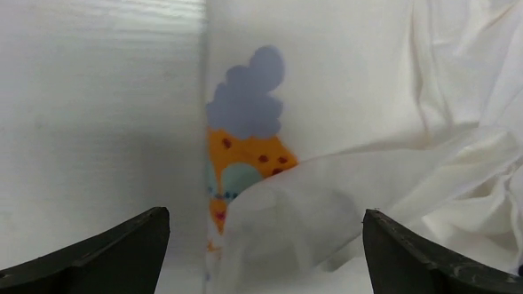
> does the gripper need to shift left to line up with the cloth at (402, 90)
no
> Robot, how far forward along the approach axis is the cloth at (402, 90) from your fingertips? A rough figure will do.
0.09 meters
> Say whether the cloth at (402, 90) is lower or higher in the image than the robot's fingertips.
higher
